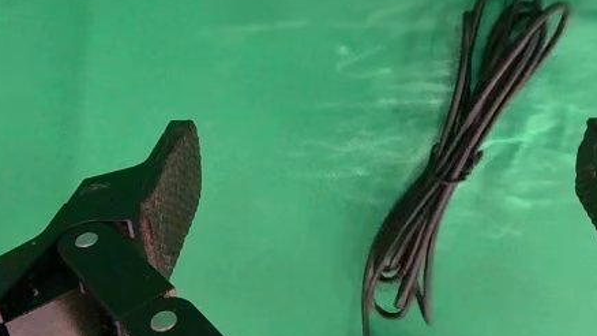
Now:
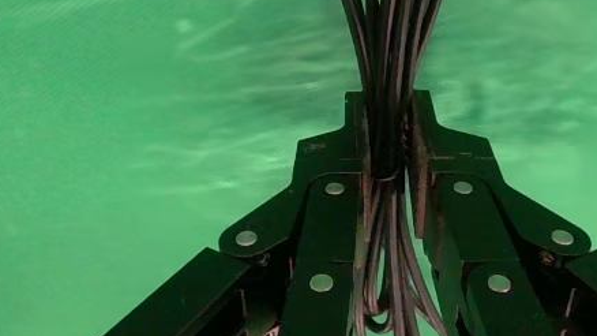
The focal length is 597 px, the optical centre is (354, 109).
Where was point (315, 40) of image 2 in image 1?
[443, 67]
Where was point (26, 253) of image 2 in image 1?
[199, 216]
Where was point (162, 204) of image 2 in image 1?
[310, 184]
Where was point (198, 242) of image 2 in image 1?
[333, 216]
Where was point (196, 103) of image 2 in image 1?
[347, 109]
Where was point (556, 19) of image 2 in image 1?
out of view
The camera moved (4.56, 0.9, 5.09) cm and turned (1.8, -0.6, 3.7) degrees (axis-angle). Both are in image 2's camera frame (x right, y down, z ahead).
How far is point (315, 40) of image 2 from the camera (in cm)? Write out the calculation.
Match in image 1: (443, 67)
Lens distortion: small
With the camera's turn undone = (443, 67) rotated by (-1.8, 0.6, -3.7) degrees = (447, 80)
Parallax in x = 447 − 315 = 132 px
Pixels from centre = 447 − 354 = 93 px
Depth = (focal length × move right − pixels from centre × move ahead) / parallax = (597 × 4.56 − 93 × 5.09) / 132 = (2722.32 − 473.37) / 132 = 2248.95 / 132 = 17.0 cm
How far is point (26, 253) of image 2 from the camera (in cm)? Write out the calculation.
Match in image 1: (199, 216)
Lens distortion: small
With the camera's turn undone = (199, 216) rotated by (-1.8, 0.6, -3.7) degrees = (213, 245)
Parallax in x = 213 − 26 = 187 px
Pixels from centre = 213 − 354 = -141 px
Depth = (focal length × move right − pixels from centre × move ahead) / parallax = (597 × 4.56 − (-141) × 5.09) / 187 = (2722.32 − (-717.69)) / 187 = 3440.01 / 187 = 18.4 cm
